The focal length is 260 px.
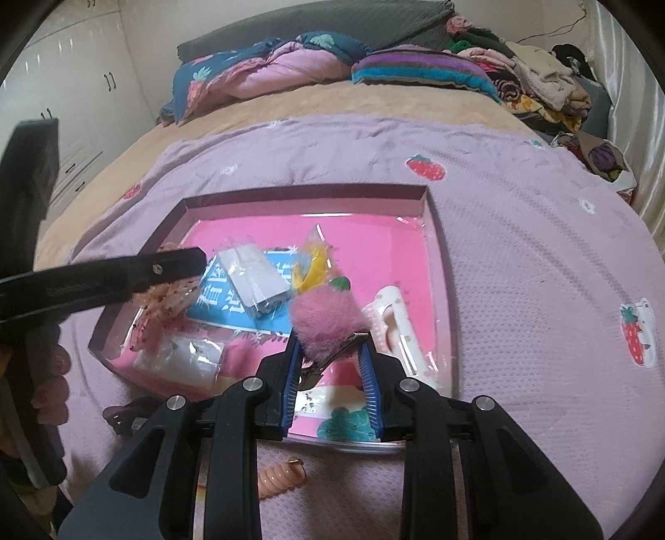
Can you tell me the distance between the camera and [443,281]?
6.78 inches

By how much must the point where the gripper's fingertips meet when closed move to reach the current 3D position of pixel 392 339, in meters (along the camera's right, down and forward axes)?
(0.036, 0.003, 0.016)

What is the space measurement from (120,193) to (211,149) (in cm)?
33.0

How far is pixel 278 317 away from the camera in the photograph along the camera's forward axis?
0.196 m

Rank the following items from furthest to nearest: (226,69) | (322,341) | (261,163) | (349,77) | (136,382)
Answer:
(349,77) → (226,69) → (261,163) → (136,382) → (322,341)

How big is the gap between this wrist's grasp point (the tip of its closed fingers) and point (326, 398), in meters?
0.052

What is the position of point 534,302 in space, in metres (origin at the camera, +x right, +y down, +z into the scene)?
(0.173, 0.025, 0.165)

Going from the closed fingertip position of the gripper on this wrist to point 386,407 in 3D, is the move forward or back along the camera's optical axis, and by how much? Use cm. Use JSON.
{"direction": "back", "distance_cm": 6.1}

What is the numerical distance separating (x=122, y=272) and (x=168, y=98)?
2.830 m

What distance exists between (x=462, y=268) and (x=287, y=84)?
1.162m

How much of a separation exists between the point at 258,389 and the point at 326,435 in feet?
0.310

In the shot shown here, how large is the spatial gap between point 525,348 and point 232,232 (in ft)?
1.015

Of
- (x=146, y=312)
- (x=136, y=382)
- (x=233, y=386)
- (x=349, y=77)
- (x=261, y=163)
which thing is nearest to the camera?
(x=233, y=386)

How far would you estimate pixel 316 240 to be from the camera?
0.740 feet

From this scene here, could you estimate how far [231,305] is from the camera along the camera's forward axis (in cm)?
20.9

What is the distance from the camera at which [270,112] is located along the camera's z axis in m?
0.667

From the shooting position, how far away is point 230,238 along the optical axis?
0.887 feet

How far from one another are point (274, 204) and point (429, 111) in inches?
20.34

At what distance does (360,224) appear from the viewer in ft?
0.839

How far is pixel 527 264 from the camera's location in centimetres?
18.9

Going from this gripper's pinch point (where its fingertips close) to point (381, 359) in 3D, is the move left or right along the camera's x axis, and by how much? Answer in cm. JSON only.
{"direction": "right", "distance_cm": 1.8}

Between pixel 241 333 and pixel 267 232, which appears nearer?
pixel 241 333

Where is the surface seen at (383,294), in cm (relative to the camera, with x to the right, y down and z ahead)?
(3.5, 1.4, 16.5)

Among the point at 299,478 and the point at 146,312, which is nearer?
the point at 299,478

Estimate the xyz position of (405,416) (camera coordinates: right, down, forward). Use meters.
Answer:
(0.022, 0.042, 0.065)

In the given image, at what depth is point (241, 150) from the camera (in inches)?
16.76
